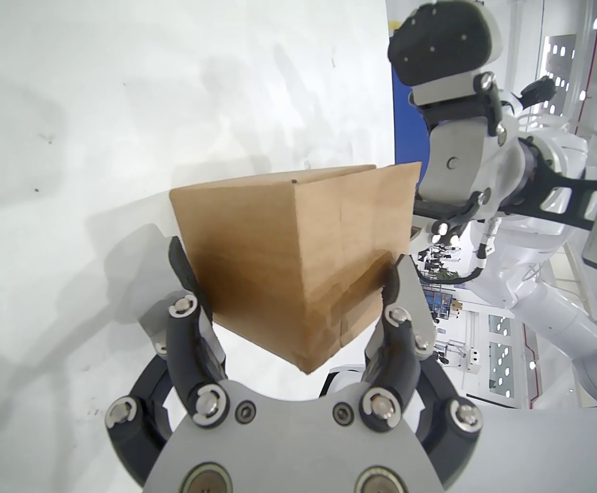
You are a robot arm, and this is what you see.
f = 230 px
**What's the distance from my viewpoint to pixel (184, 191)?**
The depth is 108 millimeters.

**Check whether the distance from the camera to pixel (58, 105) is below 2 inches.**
Nope.

